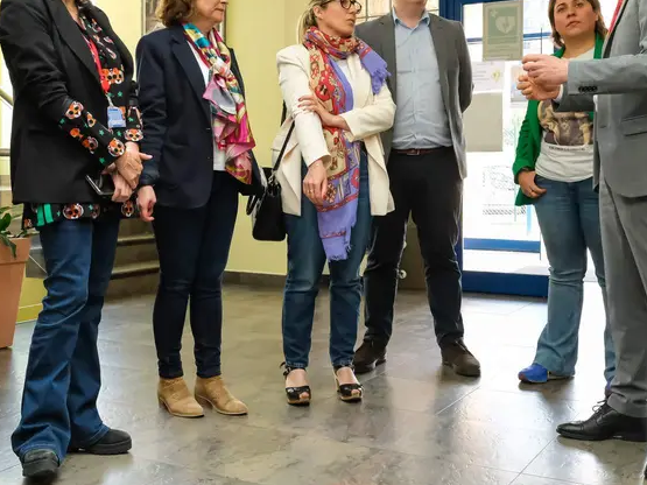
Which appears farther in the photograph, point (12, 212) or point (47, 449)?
point (12, 212)

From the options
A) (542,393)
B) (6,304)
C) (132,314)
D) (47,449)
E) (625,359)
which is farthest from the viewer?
(132,314)

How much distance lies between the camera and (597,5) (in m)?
3.32

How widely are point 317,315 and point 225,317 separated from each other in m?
0.54

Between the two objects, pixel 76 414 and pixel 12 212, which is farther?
pixel 12 212

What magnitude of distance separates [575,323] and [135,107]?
78.5 inches

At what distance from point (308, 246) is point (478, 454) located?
0.91 m

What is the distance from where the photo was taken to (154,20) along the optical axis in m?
6.81

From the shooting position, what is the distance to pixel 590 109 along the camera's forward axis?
9.60ft

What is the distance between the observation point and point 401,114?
3484mm

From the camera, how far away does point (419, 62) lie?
3.48 metres

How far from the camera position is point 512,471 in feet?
8.03

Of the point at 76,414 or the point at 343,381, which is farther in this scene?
the point at 343,381

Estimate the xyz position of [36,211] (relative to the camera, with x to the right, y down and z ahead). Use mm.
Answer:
(-764, -82, 2233)

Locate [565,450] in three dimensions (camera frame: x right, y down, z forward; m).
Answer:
(0.71, 0.61, 2.65)

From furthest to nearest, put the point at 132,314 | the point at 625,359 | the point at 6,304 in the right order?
1. the point at 132,314
2. the point at 6,304
3. the point at 625,359

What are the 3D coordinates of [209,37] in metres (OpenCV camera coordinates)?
(-0.38, -0.68, 2.80)

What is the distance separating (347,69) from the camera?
3.11 meters

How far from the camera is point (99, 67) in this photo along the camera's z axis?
2.35m

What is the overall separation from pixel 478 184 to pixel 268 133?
160 centimetres

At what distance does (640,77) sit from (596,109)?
0.39 metres

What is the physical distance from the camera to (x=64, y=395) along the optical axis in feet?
7.64

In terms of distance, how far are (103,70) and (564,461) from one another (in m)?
1.72
